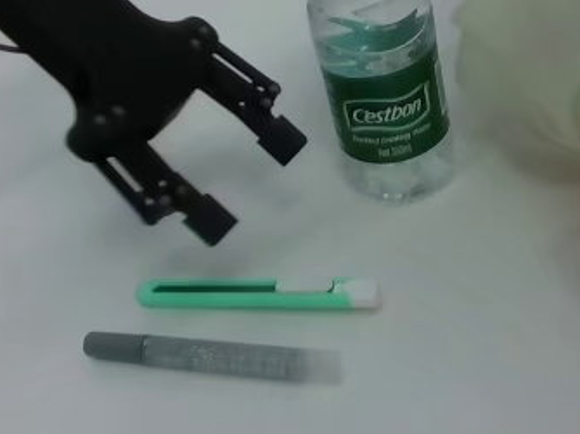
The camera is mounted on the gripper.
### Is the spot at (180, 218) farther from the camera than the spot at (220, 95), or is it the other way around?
The spot at (180, 218) is farther.

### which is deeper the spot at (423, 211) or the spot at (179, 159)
The spot at (179, 159) is more distant.

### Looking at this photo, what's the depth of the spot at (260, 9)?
Maybe 757 mm.

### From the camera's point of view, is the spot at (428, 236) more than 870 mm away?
no

